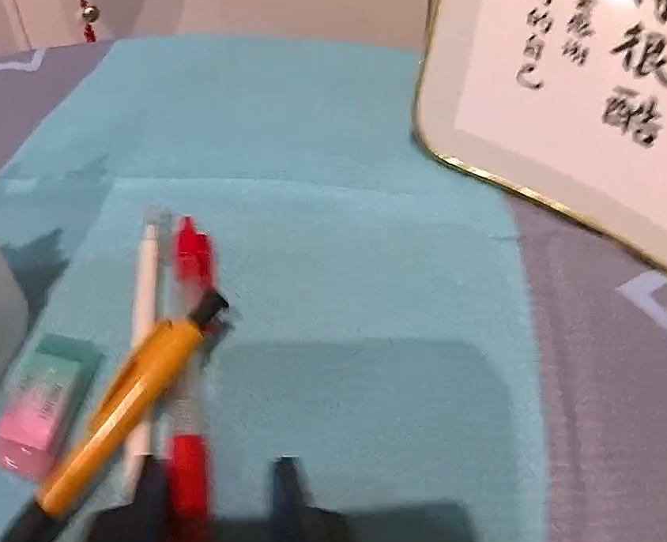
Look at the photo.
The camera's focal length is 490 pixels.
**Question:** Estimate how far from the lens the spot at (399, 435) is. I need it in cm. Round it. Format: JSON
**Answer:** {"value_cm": 14}

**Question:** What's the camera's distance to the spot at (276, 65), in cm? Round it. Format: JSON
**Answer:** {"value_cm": 29}

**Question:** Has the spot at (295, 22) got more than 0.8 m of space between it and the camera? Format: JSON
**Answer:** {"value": false}

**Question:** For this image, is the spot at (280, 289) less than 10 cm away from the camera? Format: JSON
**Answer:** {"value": false}

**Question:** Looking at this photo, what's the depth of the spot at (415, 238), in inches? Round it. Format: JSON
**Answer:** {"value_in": 8}

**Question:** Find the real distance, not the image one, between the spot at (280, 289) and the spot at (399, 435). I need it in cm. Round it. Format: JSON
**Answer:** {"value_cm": 7}

